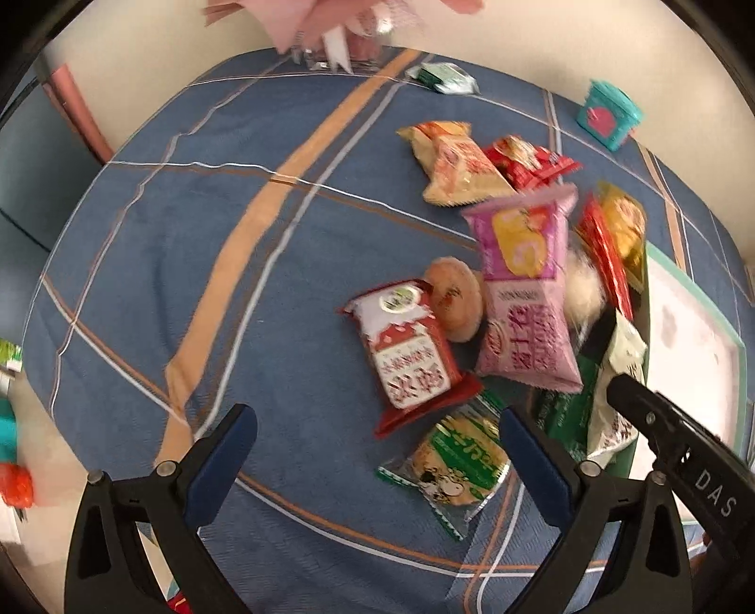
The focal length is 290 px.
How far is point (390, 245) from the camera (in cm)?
19.2
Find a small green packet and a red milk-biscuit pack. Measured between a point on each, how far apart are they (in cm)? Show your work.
Small green packet: pixel (460, 465), depth ≈ 13.1 cm
Red milk-biscuit pack: pixel (405, 342), depth ≈ 14.9 cm
Gap across the image ≈ 6.9 cm
Depth gap = 14.9 - 13.1 = 1.8 cm
Total distance = √(gap across the image² + depth gap²) = √(6.9² + 1.8²) = 7.1 cm
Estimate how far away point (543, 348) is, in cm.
11.8
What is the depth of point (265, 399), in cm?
16.1
